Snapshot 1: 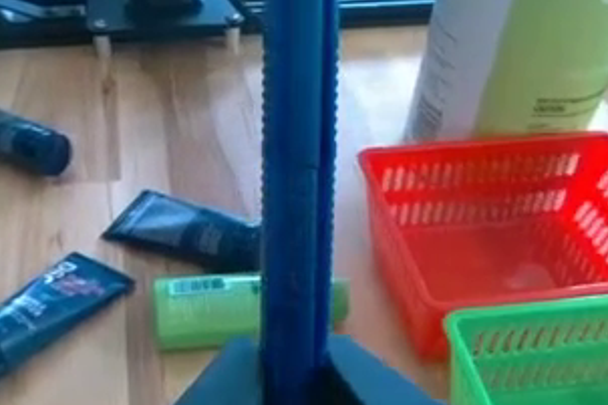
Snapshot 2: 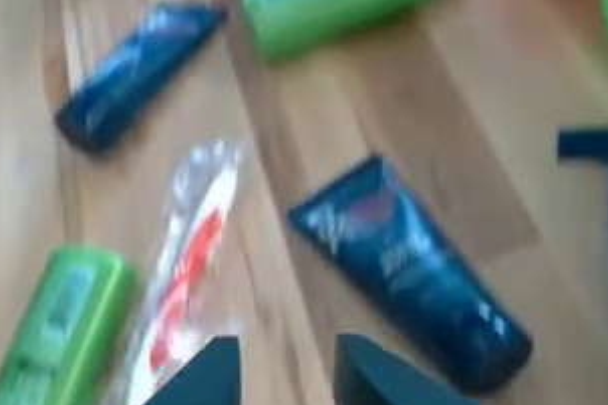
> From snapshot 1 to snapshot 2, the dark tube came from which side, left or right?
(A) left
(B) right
(A)
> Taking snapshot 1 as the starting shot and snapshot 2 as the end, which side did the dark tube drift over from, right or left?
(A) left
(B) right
(A)
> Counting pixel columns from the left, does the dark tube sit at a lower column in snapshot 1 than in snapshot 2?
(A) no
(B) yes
(B)
